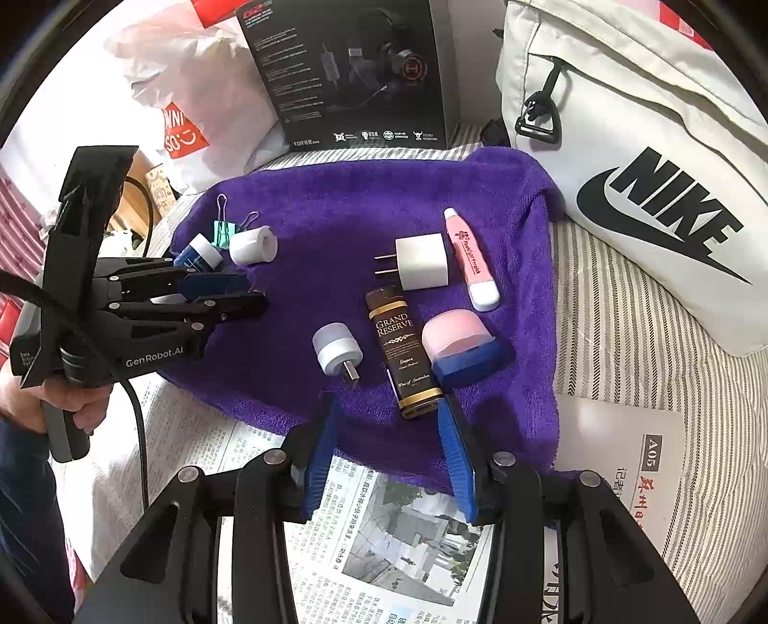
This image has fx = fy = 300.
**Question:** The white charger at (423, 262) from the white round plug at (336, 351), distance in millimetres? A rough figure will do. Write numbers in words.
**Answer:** Sixty-nine millimetres

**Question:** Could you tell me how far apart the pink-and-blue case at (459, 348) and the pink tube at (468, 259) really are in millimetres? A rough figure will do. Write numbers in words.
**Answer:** Sixty-four millimetres

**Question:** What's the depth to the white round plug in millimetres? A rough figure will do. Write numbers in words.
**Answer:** One hundred forty-eight millimetres

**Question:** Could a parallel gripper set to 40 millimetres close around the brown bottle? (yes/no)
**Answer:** Yes

